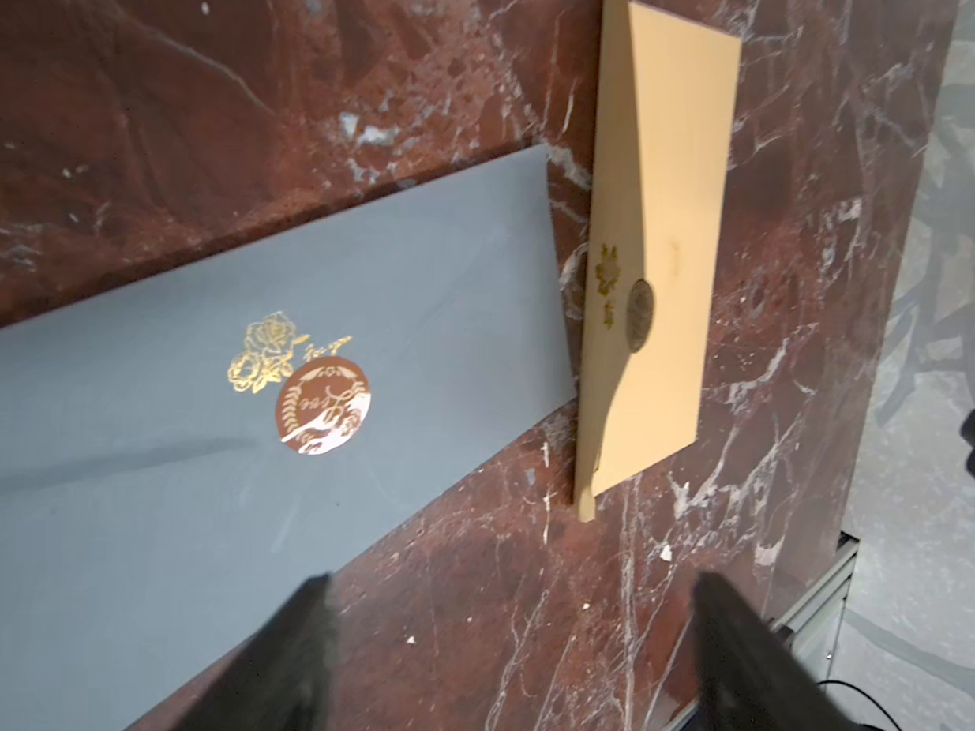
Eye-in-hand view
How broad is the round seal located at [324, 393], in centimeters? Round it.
3 centimeters
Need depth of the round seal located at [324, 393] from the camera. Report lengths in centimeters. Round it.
17 centimeters
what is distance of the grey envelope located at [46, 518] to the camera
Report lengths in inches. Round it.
5 inches
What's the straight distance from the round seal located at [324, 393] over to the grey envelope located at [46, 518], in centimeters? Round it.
7 centimeters
